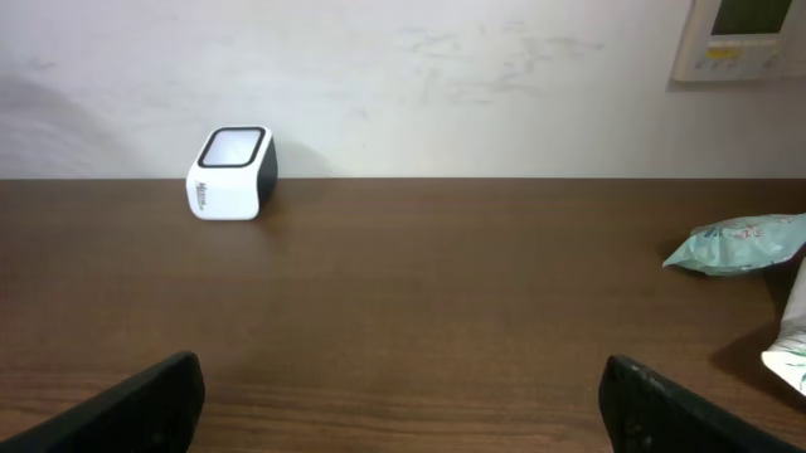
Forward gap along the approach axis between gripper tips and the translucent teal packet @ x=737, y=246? Looks like 268 millimetres.
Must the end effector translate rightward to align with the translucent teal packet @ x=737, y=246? yes
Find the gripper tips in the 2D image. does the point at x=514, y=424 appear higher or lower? The point at x=514, y=424 is lower in the 2D image.
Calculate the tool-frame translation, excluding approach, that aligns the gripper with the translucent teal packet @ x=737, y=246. Go 315 millimetres right and 104 millimetres down.
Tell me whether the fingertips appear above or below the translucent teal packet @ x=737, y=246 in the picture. The fingertips appear below the translucent teal packet @ x=737, y=246 in the picture.
